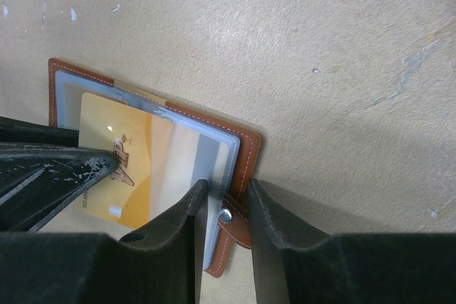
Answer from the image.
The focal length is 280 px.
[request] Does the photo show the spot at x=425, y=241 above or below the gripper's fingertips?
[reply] below
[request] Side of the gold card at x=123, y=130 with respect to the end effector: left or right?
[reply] left
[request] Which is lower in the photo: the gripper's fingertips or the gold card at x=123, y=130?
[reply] the gripper's fingertips
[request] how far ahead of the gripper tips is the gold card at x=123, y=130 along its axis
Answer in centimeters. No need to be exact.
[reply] about 3 centimetres
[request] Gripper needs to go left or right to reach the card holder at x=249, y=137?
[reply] right
